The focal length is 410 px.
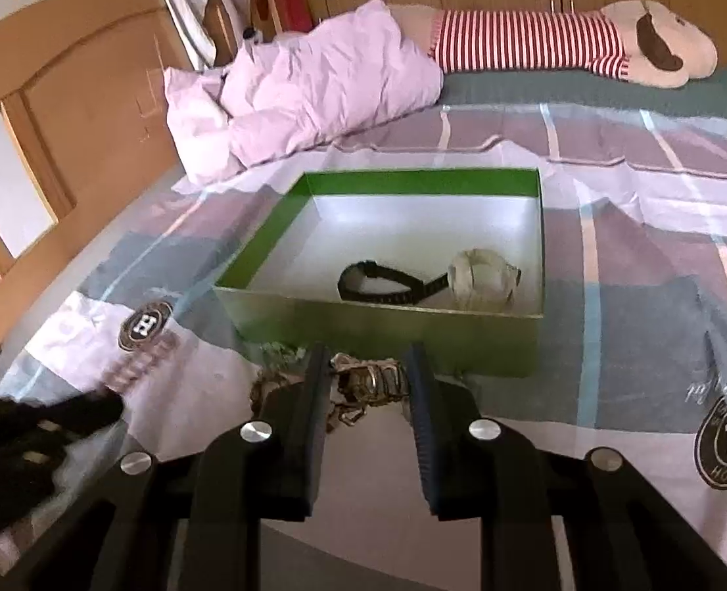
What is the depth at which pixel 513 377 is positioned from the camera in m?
0.296

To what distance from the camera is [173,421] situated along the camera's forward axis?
0.328 meters

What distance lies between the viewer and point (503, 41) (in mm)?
834

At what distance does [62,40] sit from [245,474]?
29.26 inches

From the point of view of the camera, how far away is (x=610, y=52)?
2.351 ft

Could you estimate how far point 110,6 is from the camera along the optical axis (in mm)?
489

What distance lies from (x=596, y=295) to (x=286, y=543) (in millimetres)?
327

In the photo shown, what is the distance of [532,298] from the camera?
31.7 cm

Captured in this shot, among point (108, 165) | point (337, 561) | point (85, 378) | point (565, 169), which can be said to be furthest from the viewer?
point (108, 165)

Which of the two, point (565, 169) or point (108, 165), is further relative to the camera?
point (108, 165)

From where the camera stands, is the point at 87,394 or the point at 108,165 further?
the point at 108,165

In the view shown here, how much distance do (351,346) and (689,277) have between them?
316 millimetres

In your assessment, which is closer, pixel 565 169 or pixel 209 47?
pixel 565 169

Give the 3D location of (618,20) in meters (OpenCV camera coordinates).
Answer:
(0.654, -0.678, 0.693)

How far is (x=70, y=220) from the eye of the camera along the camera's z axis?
21.07 inches

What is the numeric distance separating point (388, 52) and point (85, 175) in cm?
60.9

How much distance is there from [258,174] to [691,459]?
701 millimetres

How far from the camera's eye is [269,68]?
0.680 m

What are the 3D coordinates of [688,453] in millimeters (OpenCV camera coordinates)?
(227, 121, 202)

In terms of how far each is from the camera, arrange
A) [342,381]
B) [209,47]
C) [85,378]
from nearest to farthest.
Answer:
[342,381], [85,378], [209,47]

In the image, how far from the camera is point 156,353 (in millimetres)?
395

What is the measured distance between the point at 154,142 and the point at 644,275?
0.826m

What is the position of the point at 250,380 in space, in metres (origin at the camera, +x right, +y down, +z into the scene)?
(-0.101, 0.077, 0.348)
